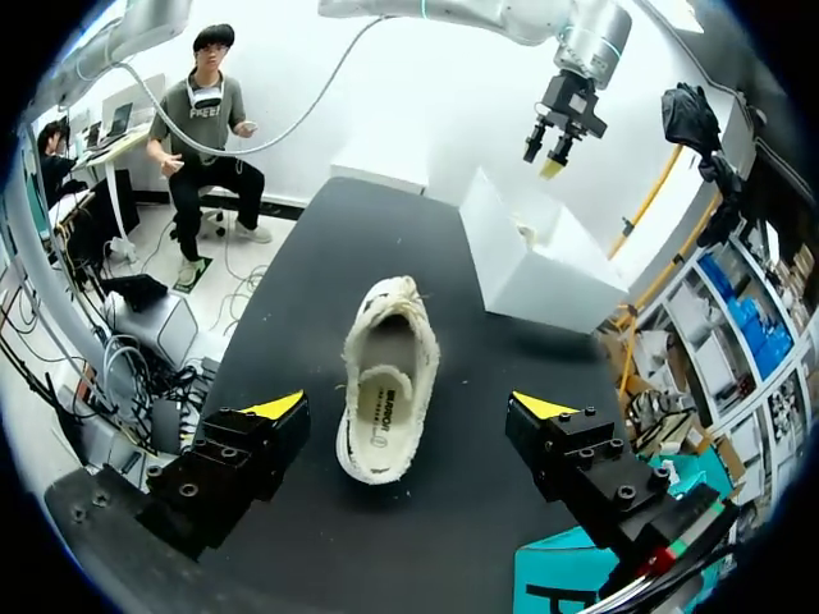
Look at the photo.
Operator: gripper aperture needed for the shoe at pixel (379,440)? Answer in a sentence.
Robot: I'd estimate 8.0cm.
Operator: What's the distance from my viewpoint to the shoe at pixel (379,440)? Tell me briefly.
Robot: Estimated at 25.0cm.
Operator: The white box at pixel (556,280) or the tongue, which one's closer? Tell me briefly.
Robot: the tongue
